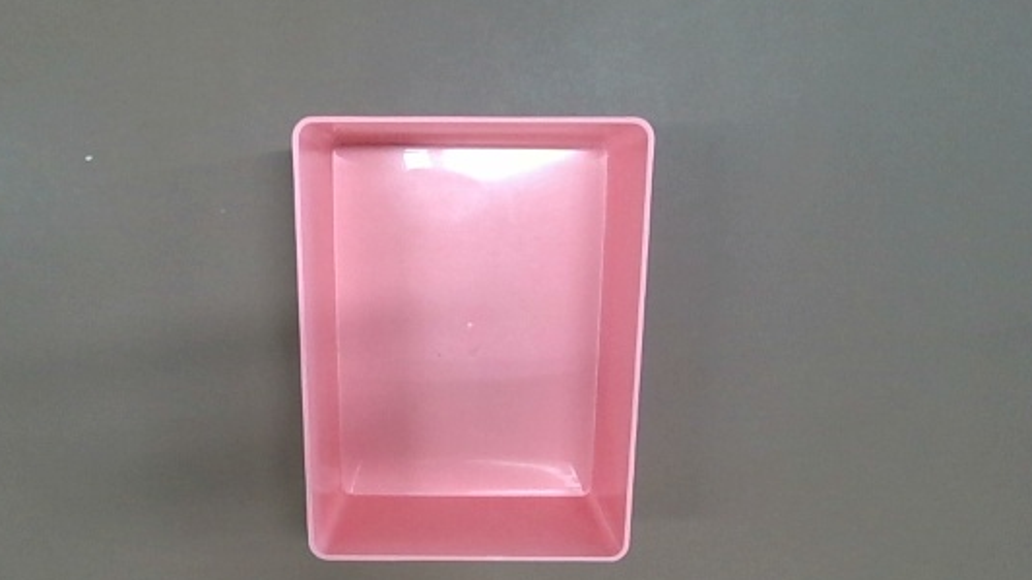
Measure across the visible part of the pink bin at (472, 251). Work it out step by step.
Physical span ≈ 24.8 cm
Edges: (302, 338), (641, 340)
Span in the image = √((641 - 302)² + (340 - 338)²) = 339 px
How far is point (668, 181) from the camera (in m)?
0.597
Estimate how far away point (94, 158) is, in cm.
60.2
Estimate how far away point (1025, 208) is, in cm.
59.6
